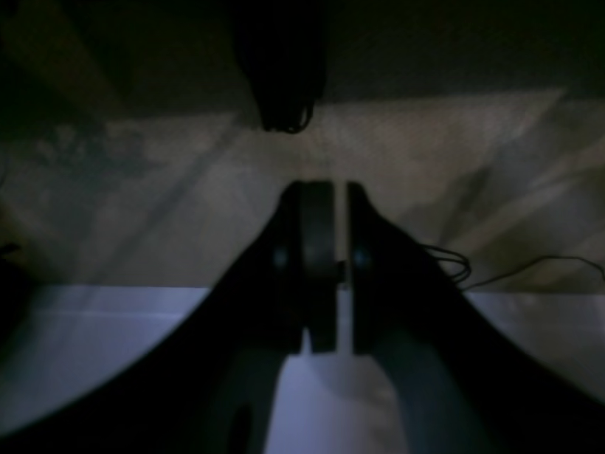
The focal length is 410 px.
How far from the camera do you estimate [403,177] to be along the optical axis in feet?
2.648

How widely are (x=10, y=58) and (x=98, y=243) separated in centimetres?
53.8

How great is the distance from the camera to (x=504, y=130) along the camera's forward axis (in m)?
0.686

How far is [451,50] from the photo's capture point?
0.594 metres

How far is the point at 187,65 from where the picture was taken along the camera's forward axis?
2.257 ft

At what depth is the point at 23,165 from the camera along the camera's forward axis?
0.932m

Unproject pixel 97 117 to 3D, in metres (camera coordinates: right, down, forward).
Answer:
(-0.378, -0.204, 0.797)

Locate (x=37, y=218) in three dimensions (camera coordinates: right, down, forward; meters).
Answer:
(-0.663, -0.020, 1.078)

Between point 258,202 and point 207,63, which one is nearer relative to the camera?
point 207,63

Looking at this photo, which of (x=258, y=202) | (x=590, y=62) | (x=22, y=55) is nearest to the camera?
(x=590, y=62)

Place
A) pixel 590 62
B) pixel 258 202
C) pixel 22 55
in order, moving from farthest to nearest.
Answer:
pixel 258 202
pixel 22 55
pixel 590 62

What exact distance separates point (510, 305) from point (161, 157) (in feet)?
3.228

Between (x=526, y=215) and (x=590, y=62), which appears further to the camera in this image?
(x=526, y=215)

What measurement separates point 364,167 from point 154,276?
2.525 ft

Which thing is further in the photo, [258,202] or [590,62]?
[258,202]

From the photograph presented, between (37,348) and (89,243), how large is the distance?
420 millimetres

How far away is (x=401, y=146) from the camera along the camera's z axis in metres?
0.746

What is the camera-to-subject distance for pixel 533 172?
2.467 ft

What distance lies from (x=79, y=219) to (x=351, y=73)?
0.791 metres

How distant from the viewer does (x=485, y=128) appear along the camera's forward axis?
692 millimetres

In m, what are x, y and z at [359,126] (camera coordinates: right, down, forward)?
(0.104, -0.179, 0.724)

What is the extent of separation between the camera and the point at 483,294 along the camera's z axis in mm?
1129

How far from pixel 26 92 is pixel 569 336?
137.0 centimetres
